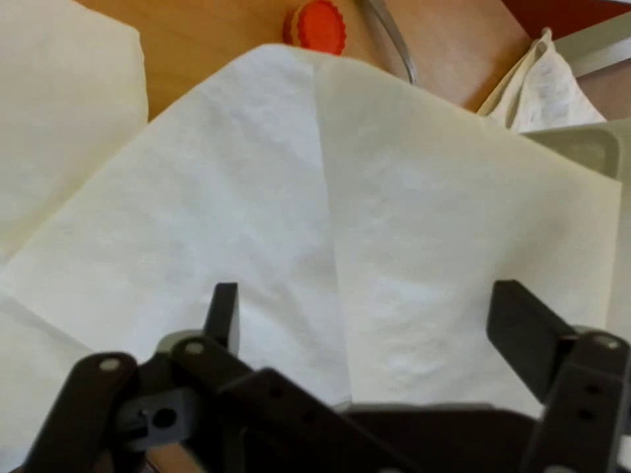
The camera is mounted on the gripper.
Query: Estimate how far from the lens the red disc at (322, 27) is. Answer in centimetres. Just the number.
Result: 26.0
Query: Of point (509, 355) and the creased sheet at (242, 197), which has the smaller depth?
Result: point (509, 355)
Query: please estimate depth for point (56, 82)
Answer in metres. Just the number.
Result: 0.159
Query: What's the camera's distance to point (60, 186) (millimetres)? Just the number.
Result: 156
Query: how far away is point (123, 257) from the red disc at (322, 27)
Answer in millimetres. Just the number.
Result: 164
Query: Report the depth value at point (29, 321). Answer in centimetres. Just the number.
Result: 16.2
